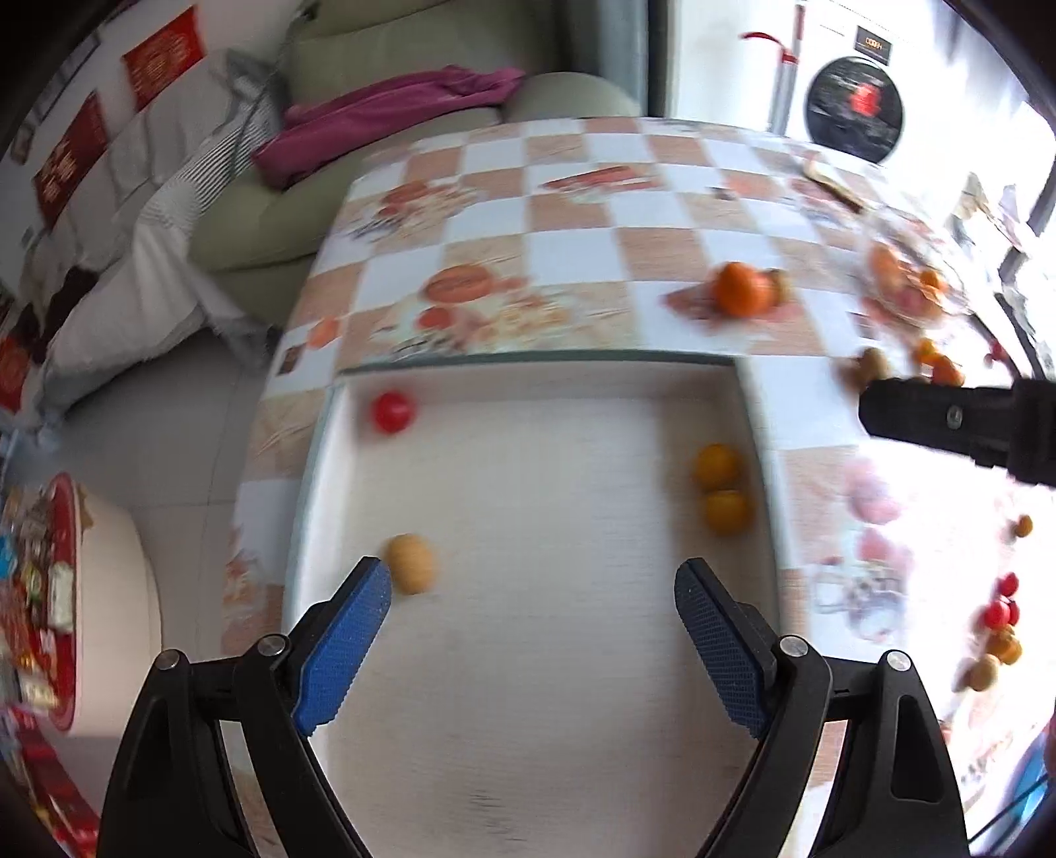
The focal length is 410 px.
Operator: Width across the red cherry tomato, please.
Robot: The real-world width of the red cherry tomato is close to 2.6 centimeters.
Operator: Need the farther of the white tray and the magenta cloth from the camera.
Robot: Between the white tray and the magenta cloth, the greater distance from the camera belongs to the magenta cloth.
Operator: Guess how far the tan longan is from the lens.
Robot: The range from the camera to the tan longan is 16.1 centimeters.
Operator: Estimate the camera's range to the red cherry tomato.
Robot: The image puts the red cherry tomato at a depth of 20.1 centimeters.
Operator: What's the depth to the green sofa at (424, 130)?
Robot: In this image, the depth of the green sofa is roughly 57.6 centimeters.
